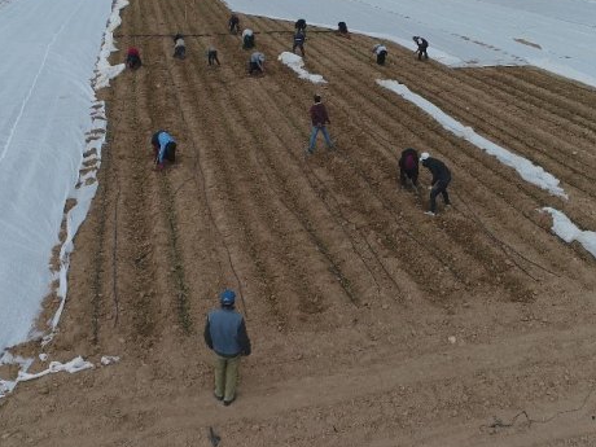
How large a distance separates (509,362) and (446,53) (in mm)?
17690

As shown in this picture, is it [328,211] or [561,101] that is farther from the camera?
[561,101]

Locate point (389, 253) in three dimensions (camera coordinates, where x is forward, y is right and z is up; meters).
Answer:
(9.63, 1.56, -0.50)

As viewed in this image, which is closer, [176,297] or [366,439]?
[366,439]

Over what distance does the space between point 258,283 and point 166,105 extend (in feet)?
30.7

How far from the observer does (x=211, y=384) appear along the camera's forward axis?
23.6 ft

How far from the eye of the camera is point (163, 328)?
8.09 meters

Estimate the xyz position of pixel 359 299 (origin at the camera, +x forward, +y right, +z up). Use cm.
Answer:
(856, 93, -115)

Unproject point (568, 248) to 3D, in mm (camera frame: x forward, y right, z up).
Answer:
(9695, 4763, -437)

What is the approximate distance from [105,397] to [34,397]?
2.66 ft

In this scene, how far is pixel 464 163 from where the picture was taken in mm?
12842

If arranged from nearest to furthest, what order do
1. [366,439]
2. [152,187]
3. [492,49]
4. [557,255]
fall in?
[366,439], [557,255], [152,187], [492,49]

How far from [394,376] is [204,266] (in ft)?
12.0

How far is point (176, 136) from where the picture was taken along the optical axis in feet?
47.8

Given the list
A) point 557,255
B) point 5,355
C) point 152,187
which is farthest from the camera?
point 152,187

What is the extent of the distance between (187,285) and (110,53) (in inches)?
608

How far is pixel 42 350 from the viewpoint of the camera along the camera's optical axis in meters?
7.71

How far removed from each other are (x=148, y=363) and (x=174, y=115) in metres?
9.70

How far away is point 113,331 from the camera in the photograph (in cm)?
806

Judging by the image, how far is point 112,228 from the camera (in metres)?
10.5

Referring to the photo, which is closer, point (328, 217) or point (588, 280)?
point (588, 280)

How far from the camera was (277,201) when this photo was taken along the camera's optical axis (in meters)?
11.3

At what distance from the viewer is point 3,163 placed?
39.2 ft
